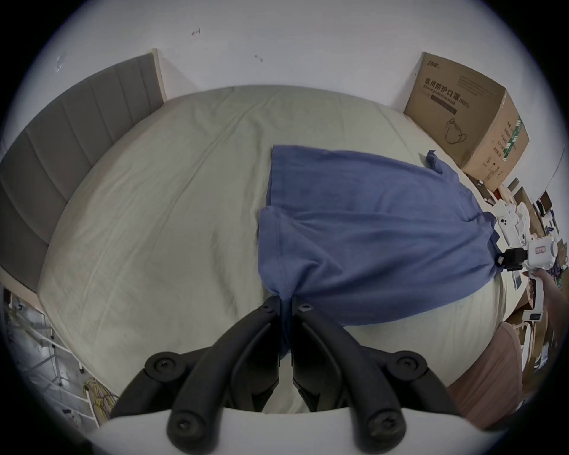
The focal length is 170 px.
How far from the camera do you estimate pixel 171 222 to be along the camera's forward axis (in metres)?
0.21

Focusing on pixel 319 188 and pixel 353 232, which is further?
pixel 319 188

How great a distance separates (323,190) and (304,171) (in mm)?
50

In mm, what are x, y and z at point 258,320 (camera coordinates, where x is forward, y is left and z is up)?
(76, 13, -46)

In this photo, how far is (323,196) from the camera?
237 millimetres

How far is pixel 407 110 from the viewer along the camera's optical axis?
703 mm

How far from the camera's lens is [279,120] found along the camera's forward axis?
38.7cm

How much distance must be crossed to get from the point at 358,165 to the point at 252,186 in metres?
0.20

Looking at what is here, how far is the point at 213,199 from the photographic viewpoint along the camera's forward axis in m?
0.23

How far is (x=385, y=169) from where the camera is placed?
290mm

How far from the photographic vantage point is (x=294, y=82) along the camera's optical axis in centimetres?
68.9

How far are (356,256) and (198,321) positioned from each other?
0.19 meters

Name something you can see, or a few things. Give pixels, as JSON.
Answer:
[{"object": "grey headboard", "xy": [70, 147]}]

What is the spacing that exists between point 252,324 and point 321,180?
0.762 ft

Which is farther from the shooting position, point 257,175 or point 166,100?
point 166,100

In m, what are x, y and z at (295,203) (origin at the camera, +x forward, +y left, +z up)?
(0.226, -0.015, 0.033)

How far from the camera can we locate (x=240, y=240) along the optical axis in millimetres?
197

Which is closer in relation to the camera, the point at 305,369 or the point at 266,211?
the point at 305,369
